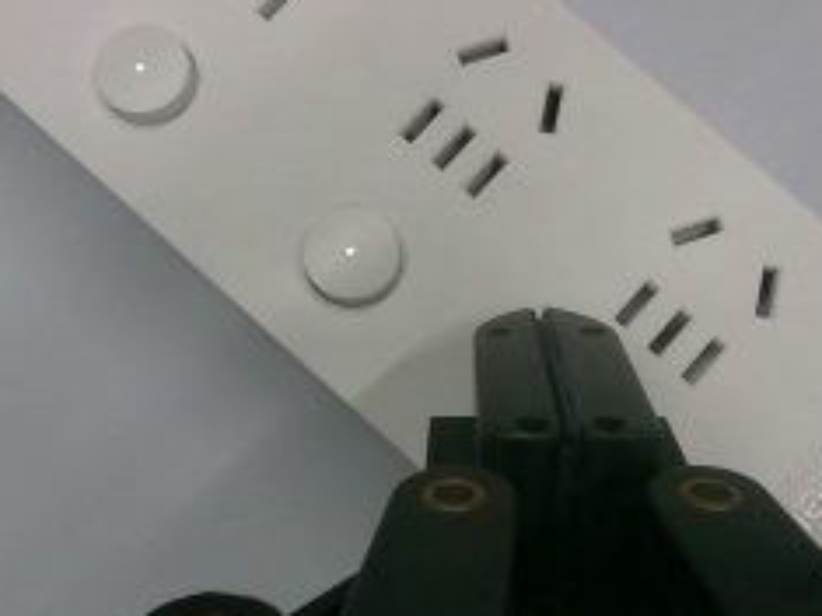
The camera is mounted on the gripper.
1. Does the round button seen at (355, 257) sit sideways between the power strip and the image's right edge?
No.
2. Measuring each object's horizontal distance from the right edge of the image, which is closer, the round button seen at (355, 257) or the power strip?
The power strip.
